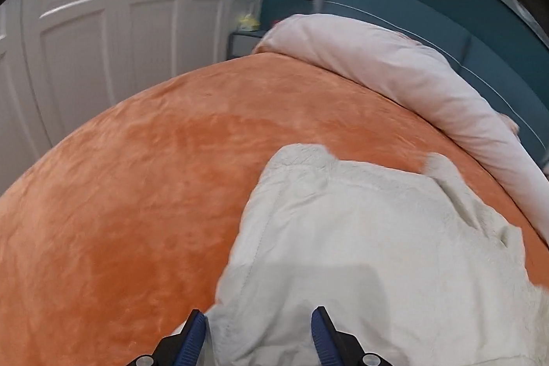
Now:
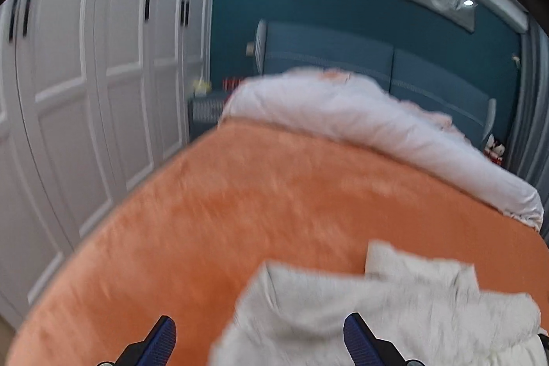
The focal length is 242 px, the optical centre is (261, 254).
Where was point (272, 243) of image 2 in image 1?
hidden
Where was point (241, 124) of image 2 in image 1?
[278, 56]
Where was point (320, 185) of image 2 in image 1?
[366, 139]
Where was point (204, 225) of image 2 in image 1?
[159, 157]
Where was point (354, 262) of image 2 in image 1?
hidden
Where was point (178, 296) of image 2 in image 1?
[67, 278]
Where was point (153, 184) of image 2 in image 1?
[128, 100]
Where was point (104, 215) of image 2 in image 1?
hidden
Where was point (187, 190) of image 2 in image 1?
[165, 108]
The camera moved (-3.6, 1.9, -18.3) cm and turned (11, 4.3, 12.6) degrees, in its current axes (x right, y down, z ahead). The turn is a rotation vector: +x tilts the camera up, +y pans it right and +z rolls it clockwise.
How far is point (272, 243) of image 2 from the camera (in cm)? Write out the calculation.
Match in image 1: hidden, so can't triangulate
Depth by eye ~ 38.9 cm
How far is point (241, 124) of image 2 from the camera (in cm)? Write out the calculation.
Match in image 1: (278, 56)
Lens distortion: too large to triangulate
Depth by eye ~ 84.1 cm
